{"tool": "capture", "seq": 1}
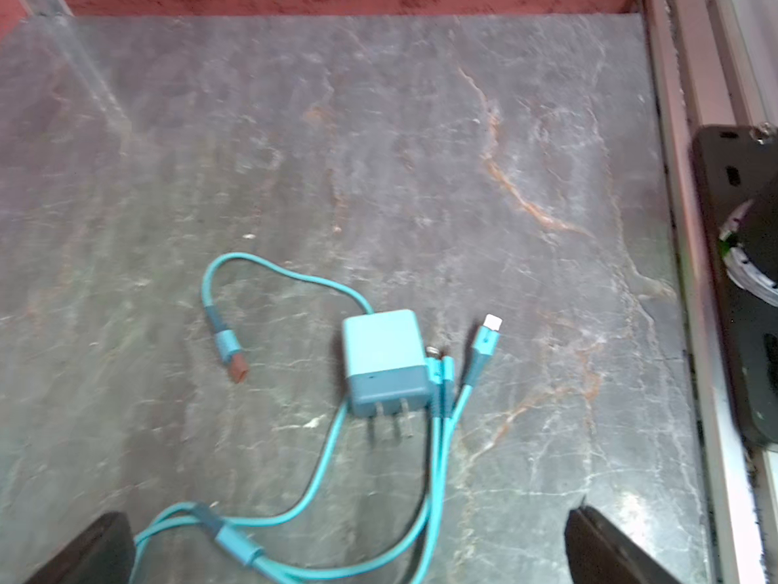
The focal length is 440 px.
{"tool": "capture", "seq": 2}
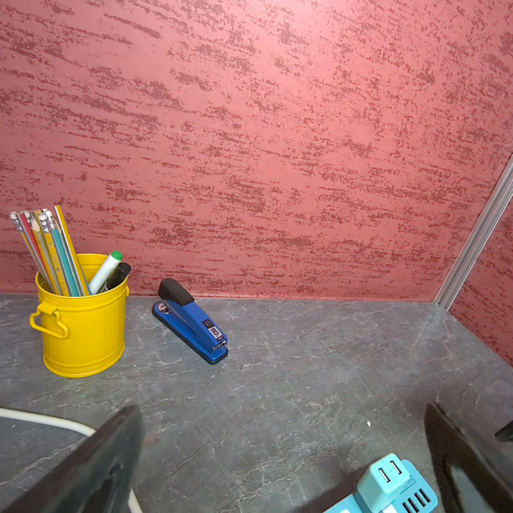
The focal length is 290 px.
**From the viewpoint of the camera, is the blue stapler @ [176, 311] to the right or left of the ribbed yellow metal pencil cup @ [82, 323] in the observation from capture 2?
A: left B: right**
B

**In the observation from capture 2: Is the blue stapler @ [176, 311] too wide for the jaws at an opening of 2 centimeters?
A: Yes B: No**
A

